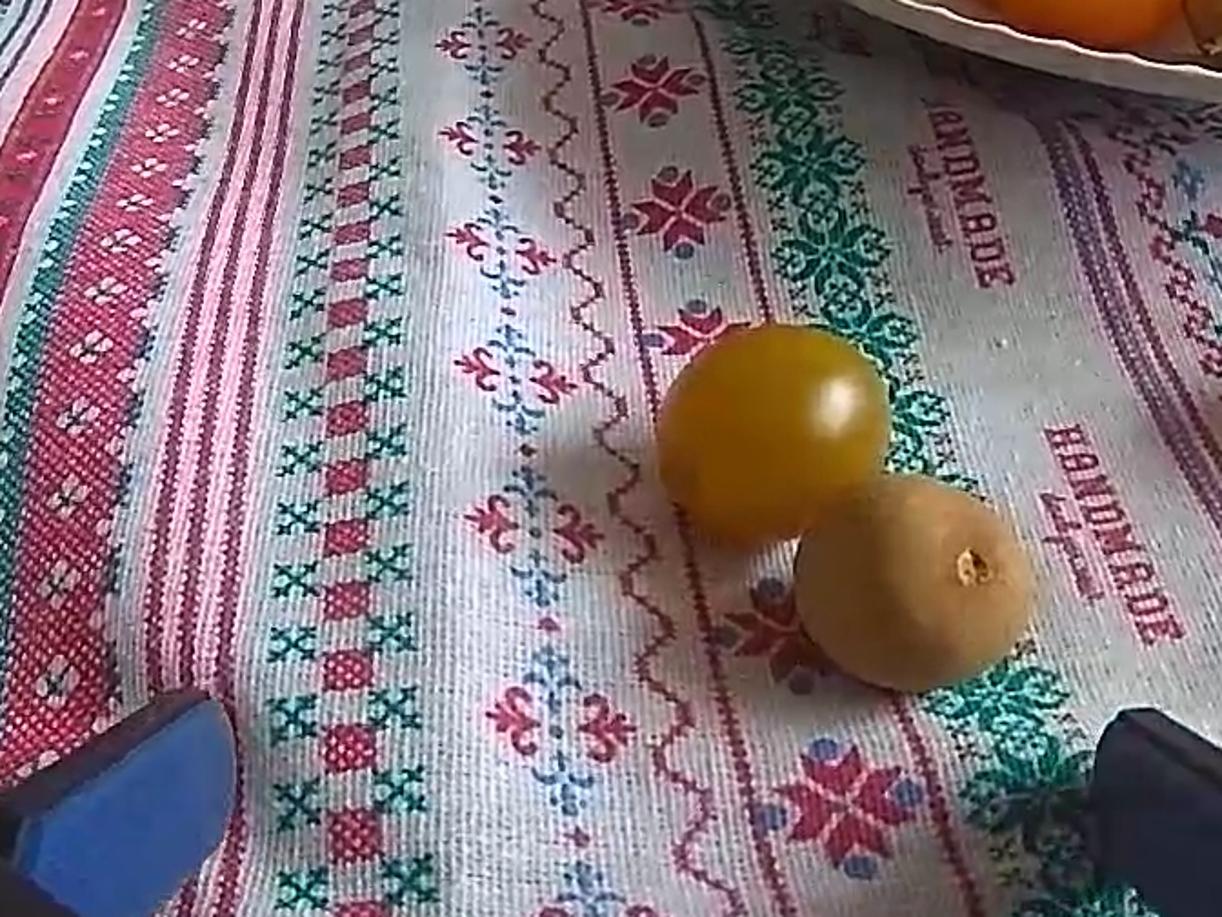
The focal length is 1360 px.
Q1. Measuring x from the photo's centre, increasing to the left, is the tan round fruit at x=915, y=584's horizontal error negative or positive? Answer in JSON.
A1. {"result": "negative"}

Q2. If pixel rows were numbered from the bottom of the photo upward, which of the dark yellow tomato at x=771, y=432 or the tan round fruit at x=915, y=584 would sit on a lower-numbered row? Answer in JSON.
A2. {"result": "the tan round fruit"}

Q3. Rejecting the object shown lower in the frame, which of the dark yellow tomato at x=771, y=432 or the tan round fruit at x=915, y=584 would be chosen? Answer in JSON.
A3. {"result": "the dark yellow tomato"}

